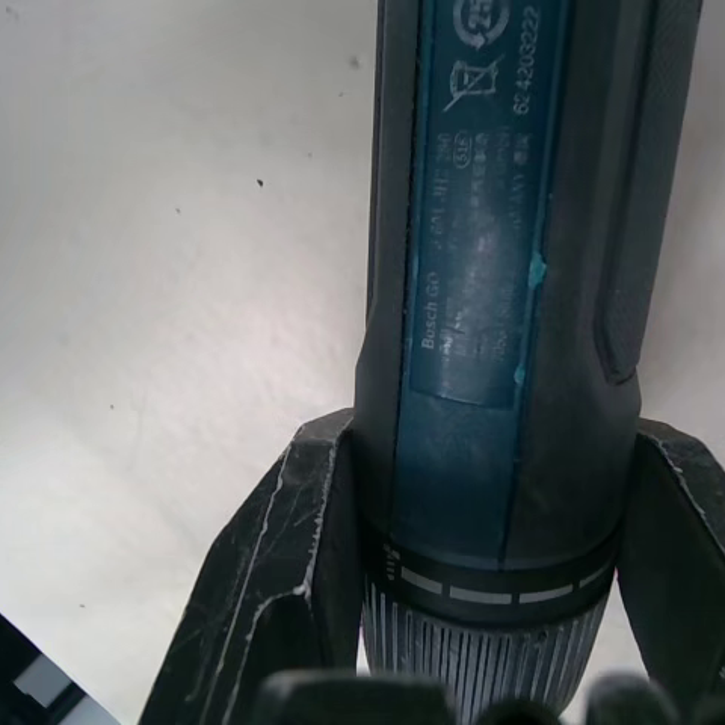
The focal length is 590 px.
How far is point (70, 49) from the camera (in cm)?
9.3
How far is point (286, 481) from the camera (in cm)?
7.2
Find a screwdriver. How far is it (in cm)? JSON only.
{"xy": [529, 114], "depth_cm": 5.8}
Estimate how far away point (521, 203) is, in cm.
6.0
